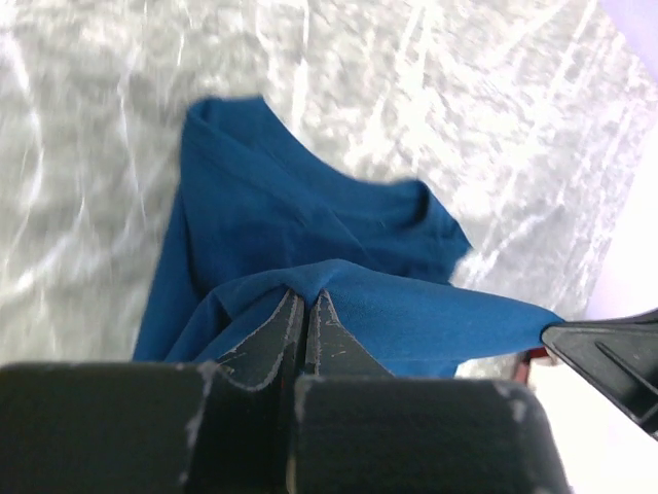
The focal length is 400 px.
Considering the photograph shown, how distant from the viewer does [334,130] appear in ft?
0.808

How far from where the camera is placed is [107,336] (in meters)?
0.198

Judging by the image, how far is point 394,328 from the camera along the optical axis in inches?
7.76

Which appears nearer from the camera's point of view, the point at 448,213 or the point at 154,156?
the point at 154,156

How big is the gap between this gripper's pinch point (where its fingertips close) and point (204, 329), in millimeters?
71

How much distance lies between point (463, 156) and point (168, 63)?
0.792ft

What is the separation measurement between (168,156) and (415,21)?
183mm

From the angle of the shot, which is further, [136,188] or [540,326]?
[540,326]

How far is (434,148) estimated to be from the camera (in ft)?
1.011

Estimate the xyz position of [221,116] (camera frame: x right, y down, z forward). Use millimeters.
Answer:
(-53, -66, 199)

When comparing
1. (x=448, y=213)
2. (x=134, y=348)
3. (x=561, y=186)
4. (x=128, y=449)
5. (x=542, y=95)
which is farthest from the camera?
(x=561, y=186)

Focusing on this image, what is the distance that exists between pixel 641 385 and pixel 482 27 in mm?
277

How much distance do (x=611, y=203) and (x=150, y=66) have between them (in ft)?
2.136

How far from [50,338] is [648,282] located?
2.543 ft

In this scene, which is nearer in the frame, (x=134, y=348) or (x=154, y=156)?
(x=154, y=156)

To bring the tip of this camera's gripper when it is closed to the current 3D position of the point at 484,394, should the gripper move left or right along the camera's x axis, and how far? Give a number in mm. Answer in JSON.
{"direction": "right", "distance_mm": 19}

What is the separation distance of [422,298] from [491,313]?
72 millimetres

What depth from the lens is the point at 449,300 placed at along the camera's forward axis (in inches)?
8.58

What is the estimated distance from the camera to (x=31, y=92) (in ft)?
0.503

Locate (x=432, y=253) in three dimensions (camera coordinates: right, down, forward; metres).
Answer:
(0.085, 0.003, 0.328)

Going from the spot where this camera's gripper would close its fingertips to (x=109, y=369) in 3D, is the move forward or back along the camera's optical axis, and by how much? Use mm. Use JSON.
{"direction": "back", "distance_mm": 115}

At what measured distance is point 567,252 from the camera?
21.22 inches

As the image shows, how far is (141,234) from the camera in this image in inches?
7.63

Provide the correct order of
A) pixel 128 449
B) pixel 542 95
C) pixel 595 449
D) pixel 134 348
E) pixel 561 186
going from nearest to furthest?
pixel 128 449 → pixel 134 348 → pixel 542 95 → pixel 561 186 → pixel 595 449

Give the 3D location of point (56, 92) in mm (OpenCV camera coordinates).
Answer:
(-108, -62, 158)

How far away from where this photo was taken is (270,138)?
21.9 cm

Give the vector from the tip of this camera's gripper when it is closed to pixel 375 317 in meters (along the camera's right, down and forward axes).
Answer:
(0.028, 0.013, 0.036)
